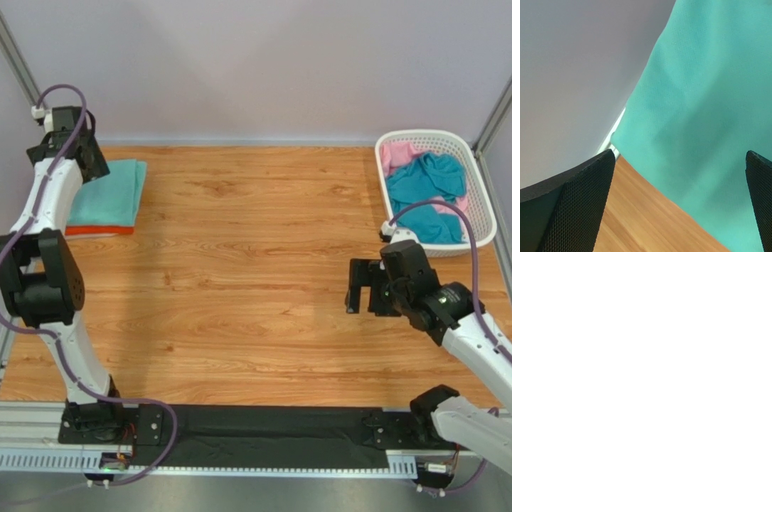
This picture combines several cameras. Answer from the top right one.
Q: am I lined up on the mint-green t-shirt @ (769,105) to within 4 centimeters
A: no
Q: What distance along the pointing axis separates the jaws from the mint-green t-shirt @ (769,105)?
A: Close to 3 inches.
